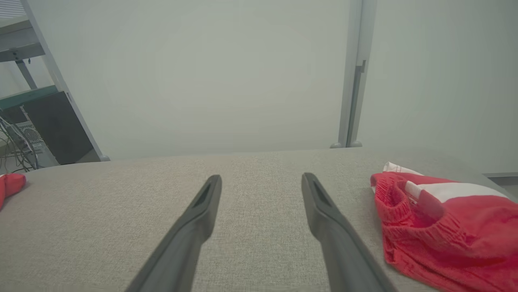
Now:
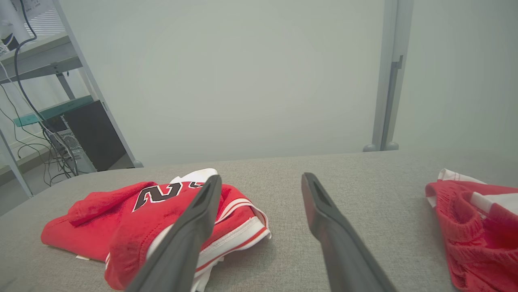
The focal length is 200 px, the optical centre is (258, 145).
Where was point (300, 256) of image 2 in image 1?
[256, 240]
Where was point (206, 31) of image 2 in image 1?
[179, 24]
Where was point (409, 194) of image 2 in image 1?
[358, 185]
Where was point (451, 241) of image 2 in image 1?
[384, 222]
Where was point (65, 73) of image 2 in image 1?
[26, 60]
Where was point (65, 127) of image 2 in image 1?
[25, 119]
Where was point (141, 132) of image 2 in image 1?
[109, 126]
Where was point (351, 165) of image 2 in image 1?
[312, 159]
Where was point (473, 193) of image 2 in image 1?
[407, 181]
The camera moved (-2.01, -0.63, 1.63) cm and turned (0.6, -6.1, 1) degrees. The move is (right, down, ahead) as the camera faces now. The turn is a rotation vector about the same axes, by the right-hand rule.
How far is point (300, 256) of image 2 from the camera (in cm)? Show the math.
In image 1: (256, 240)
Lens distortion: small
Corrected for the turn = (256, 240) rotated by (-0.6, 6.1, -1) degrees = (279, 243)
Disparity in x = 279 - 300 = -21 px
Pixels from centre = 279 - 258 = 21 px
Depth = (focal length * move right - pixels from centre * move ahead) / disparity = (200 * (-2.01) - 21 * 1.63) / (-21) = (-402 - 34.23) / (-21) = -436.23 / (-21) = 20.8 cm
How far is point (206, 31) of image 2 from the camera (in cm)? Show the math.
In image 1: (179, 24)
Lens distortion: small
Corrected for the turn = (179, 24) rotated by (-0.6, 6.1, -1) degrees = (201, 32)
Disparity in x = 201 - 206 = -5 px, too small to triangulate
Estimated depth ~ 57.0 cm
